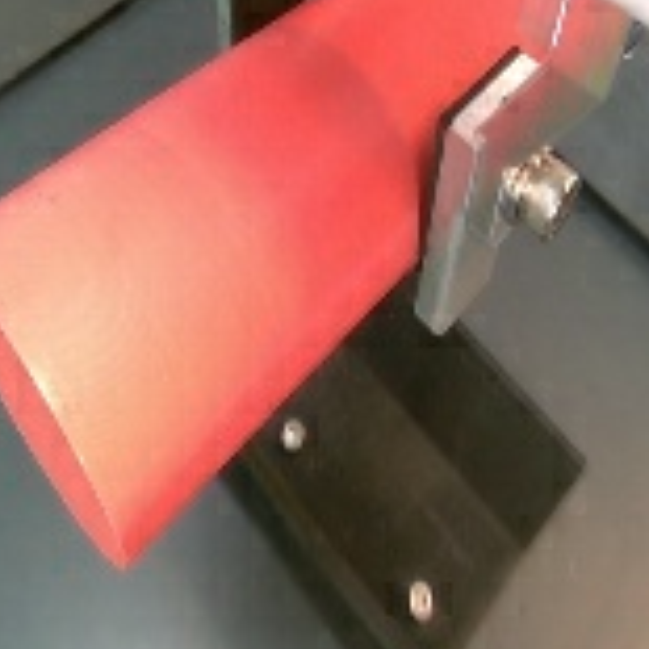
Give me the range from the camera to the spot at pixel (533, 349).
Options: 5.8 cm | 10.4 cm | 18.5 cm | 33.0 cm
33.0 cm
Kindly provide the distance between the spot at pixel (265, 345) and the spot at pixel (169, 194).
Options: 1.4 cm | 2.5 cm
2.5 cm
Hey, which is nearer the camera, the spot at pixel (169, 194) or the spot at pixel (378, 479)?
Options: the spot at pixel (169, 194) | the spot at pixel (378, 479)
the spot at pixel (169, 194)
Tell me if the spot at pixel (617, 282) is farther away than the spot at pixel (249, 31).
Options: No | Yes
Yes
